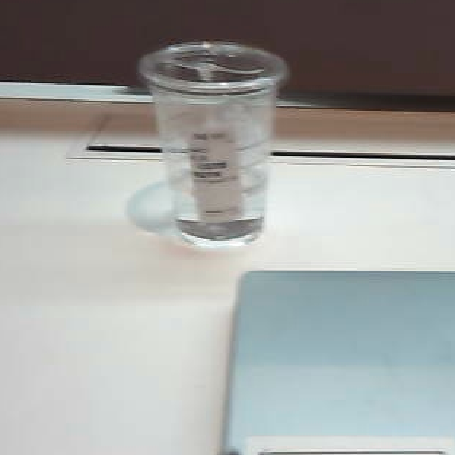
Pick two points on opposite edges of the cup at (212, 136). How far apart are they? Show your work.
True size ≈ 13.9 cm
Opposite edges: (212, 43), (212, 245)
Size in the image = 245 − 43 = 202 px
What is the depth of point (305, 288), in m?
0.39
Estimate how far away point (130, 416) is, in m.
0.32
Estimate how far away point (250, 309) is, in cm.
36.9
